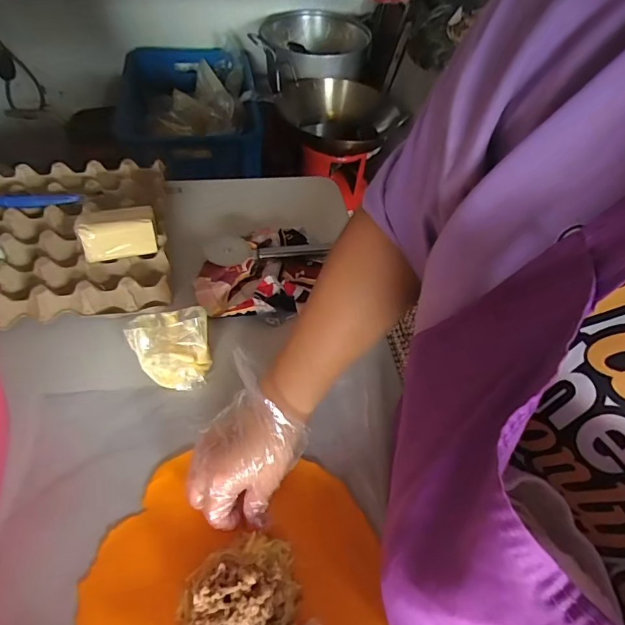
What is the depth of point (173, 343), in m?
0.465
